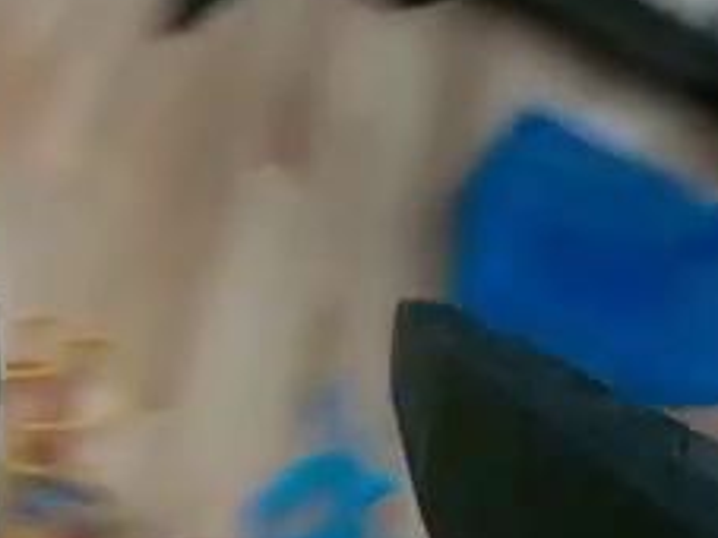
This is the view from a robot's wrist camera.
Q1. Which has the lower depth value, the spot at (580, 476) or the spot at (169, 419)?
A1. the spot at (580, 476)

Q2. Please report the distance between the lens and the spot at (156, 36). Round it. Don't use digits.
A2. fifty-one centimetres

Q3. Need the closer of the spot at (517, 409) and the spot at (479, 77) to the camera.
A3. the spot at (517, 409)

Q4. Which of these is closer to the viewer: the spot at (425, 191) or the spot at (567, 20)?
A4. the spot at (425, 191)

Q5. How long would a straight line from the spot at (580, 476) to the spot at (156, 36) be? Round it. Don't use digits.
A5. forty-seven centimetres

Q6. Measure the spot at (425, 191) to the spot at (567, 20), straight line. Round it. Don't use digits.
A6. twenty centimetres

